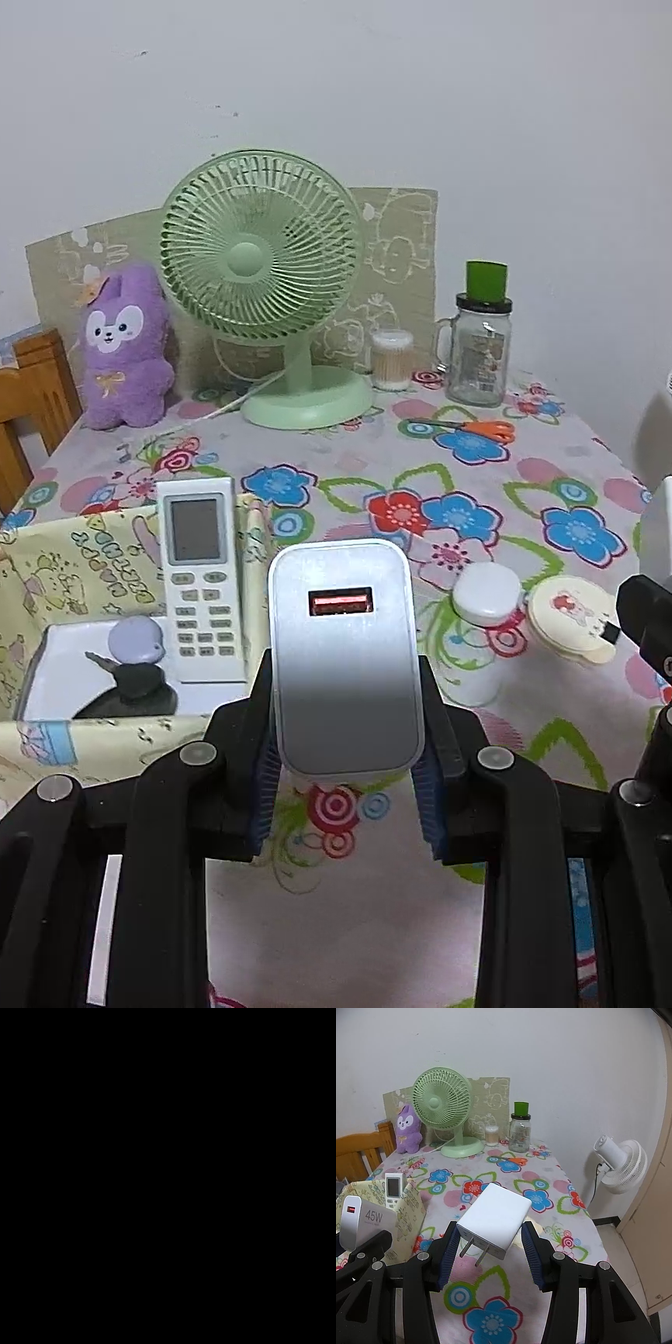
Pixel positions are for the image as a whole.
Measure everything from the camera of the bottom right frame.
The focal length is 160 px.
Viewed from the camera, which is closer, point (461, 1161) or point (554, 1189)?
point (554, 1189)

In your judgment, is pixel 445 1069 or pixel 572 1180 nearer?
pixel 445 1069

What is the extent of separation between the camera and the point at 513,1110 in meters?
0.650

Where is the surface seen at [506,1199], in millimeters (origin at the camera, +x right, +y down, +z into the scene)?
(2, 18, 118)

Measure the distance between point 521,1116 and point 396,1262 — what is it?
1.789 feet

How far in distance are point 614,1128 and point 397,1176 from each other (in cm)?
96.5

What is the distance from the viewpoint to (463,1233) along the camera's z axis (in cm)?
10.5

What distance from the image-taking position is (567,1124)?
2.274 ft

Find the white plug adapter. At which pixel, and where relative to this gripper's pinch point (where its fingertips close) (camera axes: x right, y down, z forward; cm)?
(496, 1218), offset (0.4, -1.4, -2.0)

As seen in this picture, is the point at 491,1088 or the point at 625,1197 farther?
the point at 625,1197

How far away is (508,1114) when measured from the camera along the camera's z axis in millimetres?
659

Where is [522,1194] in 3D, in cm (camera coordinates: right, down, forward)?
(4.7, 4.6, 39.8)

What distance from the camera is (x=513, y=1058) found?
52.1 cm

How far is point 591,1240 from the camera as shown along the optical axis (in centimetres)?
27.9

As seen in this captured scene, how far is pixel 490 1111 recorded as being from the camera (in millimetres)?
648

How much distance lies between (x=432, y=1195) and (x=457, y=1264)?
206 mm

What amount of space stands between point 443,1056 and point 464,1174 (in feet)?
1.680

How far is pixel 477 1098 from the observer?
0.612 metres
